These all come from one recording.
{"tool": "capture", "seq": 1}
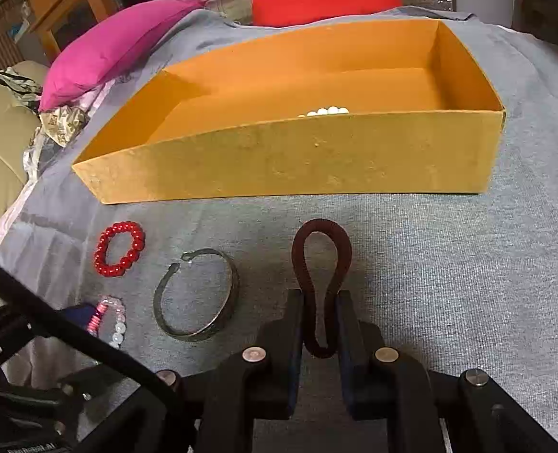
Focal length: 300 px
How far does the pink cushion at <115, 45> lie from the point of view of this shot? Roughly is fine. About 45 cm.
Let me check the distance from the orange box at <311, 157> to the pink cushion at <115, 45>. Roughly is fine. About 56 cm.
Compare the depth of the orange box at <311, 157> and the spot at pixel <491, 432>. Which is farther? The orange box at <311, 157>.
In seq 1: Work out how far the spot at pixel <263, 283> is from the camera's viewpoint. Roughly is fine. About 17 cm.
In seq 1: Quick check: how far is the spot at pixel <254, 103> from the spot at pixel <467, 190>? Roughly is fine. About 24 cm.
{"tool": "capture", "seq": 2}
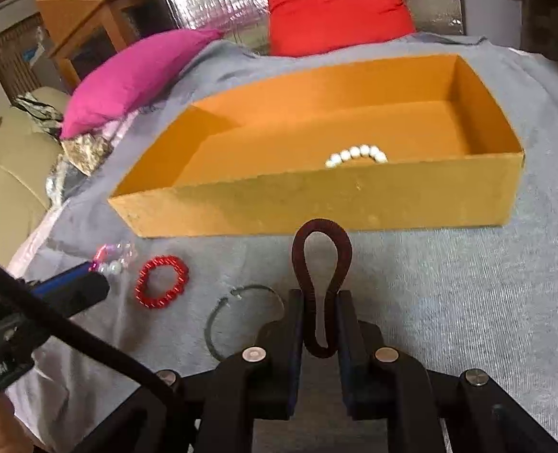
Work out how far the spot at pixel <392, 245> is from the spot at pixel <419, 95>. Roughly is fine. About 21 cm.
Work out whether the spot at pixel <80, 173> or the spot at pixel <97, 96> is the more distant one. The spot at pixel <80, 173>.
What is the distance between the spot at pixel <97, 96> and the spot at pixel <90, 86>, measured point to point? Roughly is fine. About 8 cm.
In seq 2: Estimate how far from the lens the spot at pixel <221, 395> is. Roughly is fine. About 6 cm.
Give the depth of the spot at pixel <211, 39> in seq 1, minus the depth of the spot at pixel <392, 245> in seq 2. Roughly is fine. 34 cm.
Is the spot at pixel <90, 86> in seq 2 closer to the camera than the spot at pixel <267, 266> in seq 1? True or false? False.
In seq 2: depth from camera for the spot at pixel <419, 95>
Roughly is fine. About 29 cm.
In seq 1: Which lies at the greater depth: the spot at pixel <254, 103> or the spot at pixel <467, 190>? The spot at pixel <254, 103>.
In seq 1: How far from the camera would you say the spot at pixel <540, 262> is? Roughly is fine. About 12 cm.
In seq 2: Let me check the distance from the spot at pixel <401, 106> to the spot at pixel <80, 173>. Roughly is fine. About 78 cm.
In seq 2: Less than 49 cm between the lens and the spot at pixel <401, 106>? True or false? True.
